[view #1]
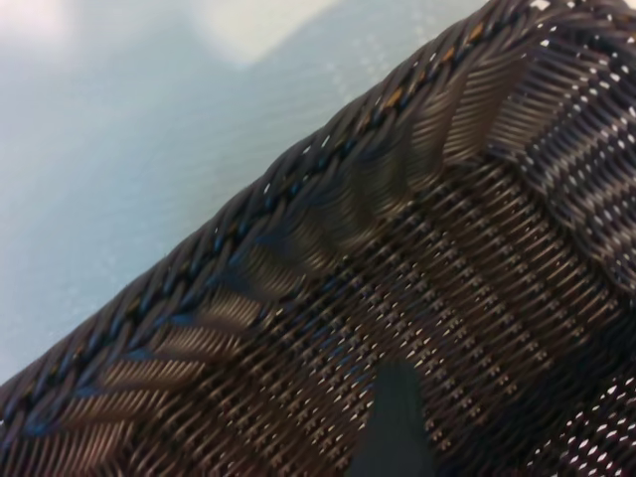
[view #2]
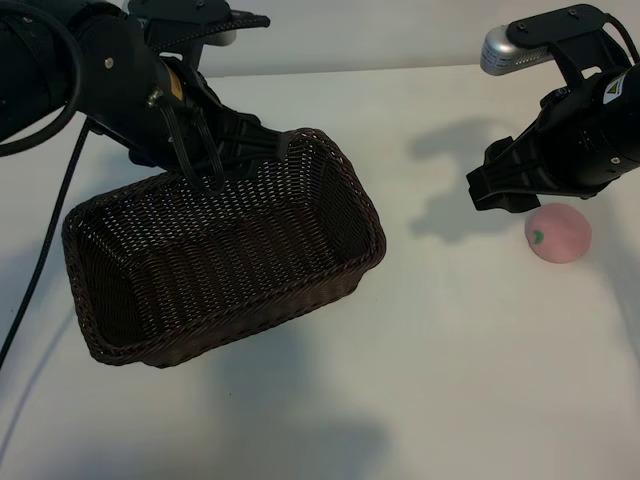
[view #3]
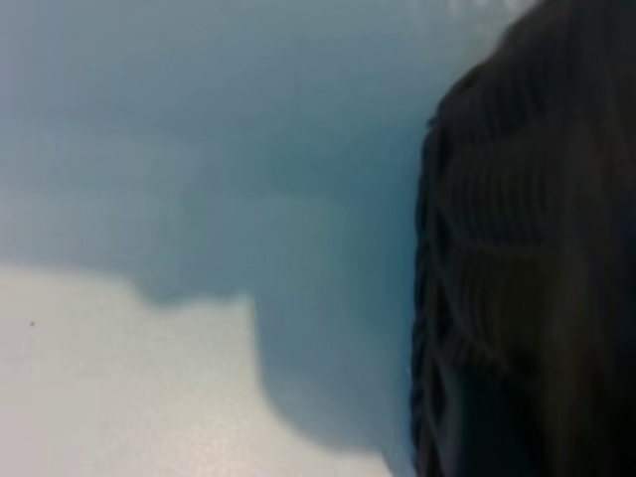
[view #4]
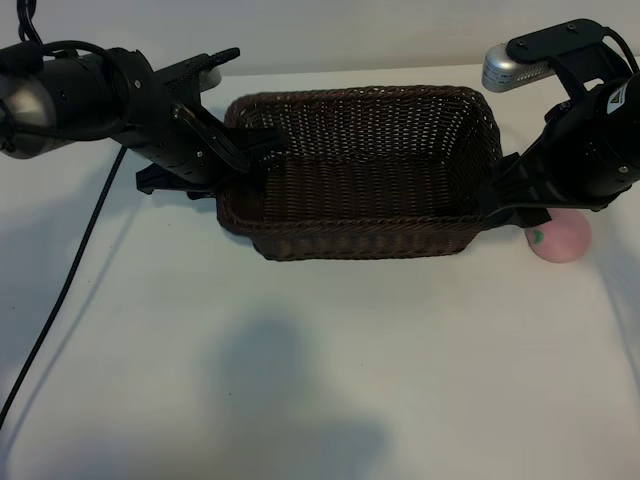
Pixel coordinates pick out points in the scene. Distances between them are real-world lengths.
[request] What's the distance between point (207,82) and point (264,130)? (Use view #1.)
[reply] My estimate is 3.9 cm.
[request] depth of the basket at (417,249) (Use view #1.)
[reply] Estimated at 26.1 cm.
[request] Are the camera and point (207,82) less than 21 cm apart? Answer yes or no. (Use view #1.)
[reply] No
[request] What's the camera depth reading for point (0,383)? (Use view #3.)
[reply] About 14.7 cm from the camera.
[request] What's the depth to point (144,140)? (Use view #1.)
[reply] 26.8 cm or so.
